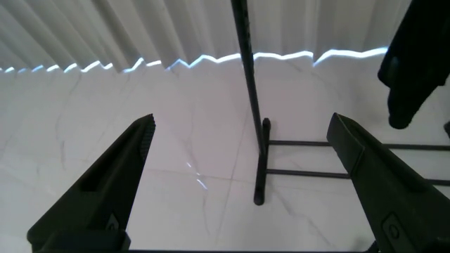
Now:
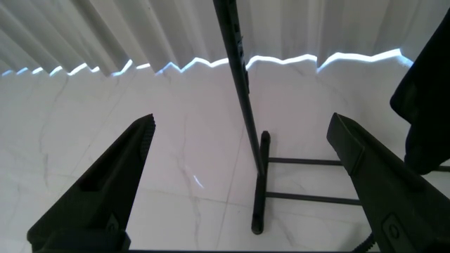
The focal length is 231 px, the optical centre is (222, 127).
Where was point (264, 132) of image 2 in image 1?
[265, 119]
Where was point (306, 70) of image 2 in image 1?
[304, 66]
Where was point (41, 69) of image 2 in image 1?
[56, 66]
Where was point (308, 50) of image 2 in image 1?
[305, 46]
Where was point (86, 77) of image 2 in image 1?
[98, 74]
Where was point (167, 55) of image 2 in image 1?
[177, 53]
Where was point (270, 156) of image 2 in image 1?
[270, 139]
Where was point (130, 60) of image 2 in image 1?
[141, 58]
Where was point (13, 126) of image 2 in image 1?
[31, 118]
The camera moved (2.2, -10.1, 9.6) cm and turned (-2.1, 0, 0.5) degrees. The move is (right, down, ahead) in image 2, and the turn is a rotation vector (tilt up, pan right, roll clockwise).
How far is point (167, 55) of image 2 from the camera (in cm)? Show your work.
Same point in image 1: (177, 53)
Lens distortion: small
With the camera's turn undone = (177, 53) rotated by (2.1, 0, -0.5) degrees = (176, 44)
Parallax in y = 44 - 55 = -11 px
Pixels from centre = 44 - 127 = -83 px
Depth = (focal length * move down - pixels from centre * move ahead) / parallax = (231 * (-10.1) - (-83) * 9.6) / (-11) = (-2333.1 - (-796.8)) / (-11) = -1536.3 / (-11) = 139.7 cm
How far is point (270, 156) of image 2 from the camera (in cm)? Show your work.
Same point in image 1: (270, 139)
Lens distortion: small
With the camera's turn undone = (270, 139) rotated by (2.1, 0, -0.5) degrees = (270, 130)
Parallax in y = 130 - 156 = -26 px
Pixels from centre = 130 - 127 = 3 px
Depth = (focal length * move down - pixels from centre * move ahead) / parallax = (231 * (-10.1) - 3 * 9.6) / (-26) = (-2333.1 - 28.8) / (-26) = -2361.9 / (-26) = 90.8 cm
